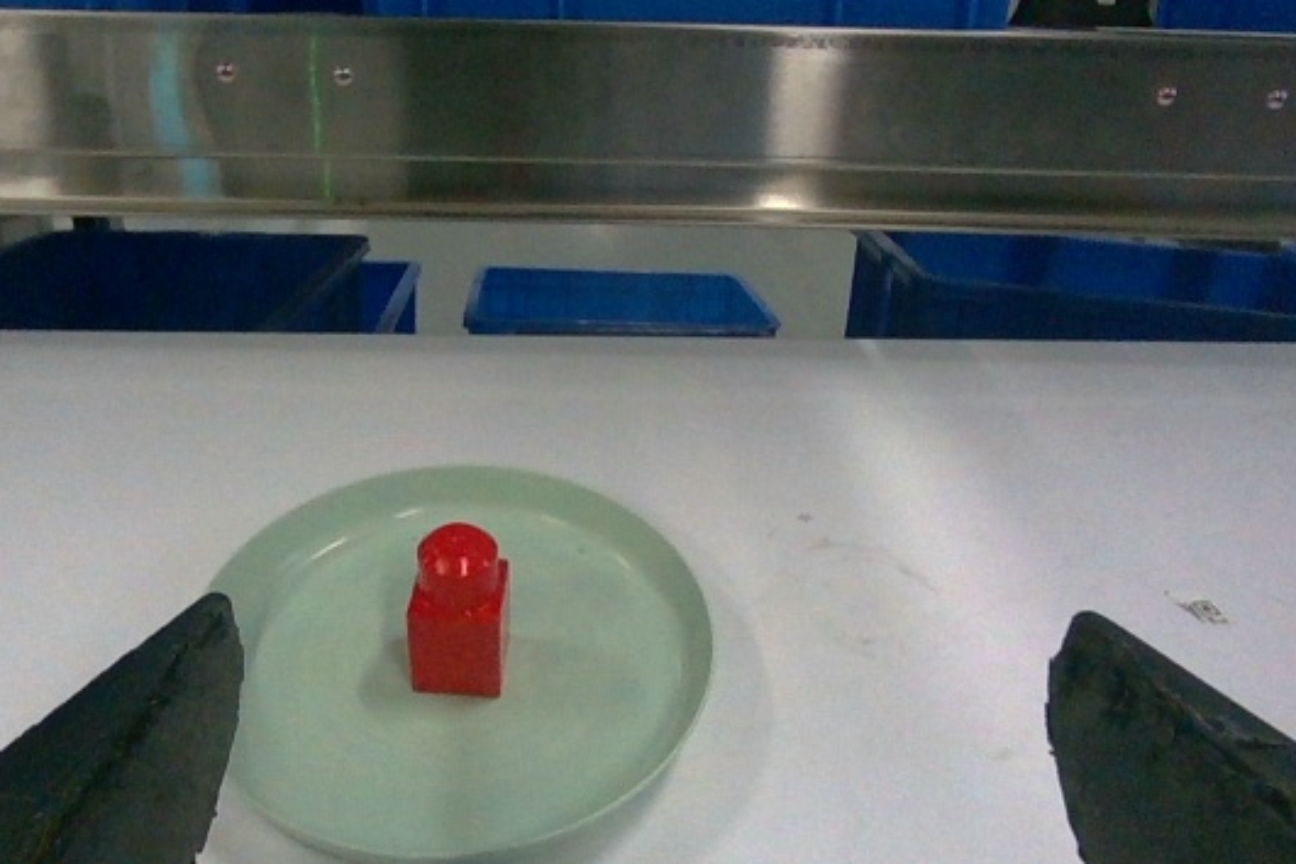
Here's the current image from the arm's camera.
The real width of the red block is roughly 32 millimetres.
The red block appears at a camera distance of 316 millimetres.
